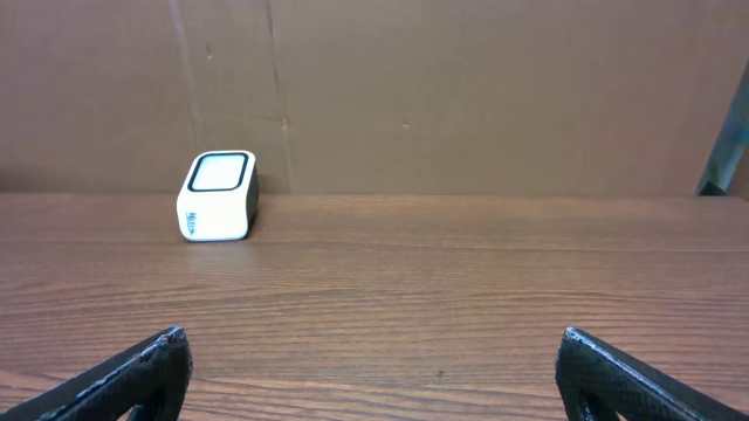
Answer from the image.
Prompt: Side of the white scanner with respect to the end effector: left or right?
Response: left

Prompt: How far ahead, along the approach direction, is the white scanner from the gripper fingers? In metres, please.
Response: 0.384

